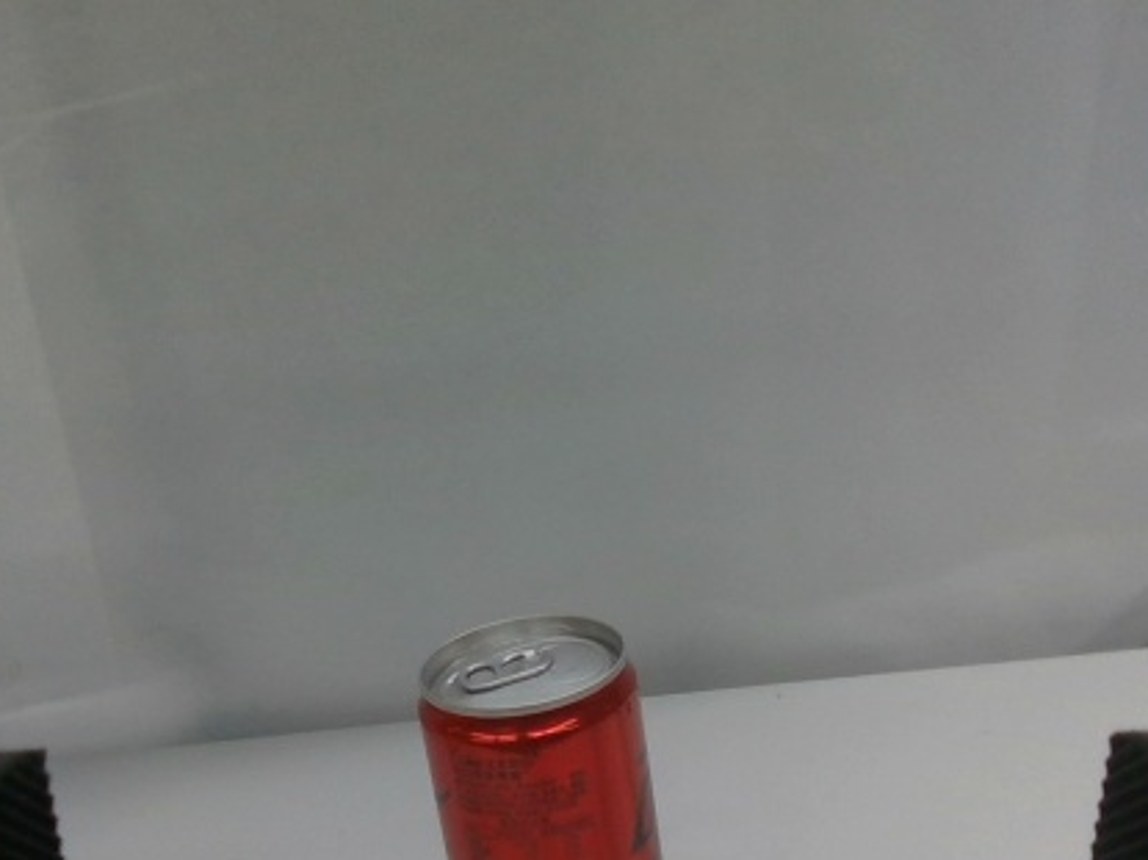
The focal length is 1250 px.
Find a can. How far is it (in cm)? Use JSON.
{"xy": [526, 681], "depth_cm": 30.2}
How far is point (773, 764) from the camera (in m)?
0.528
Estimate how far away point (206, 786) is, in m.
0.598
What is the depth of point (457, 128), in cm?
53.9
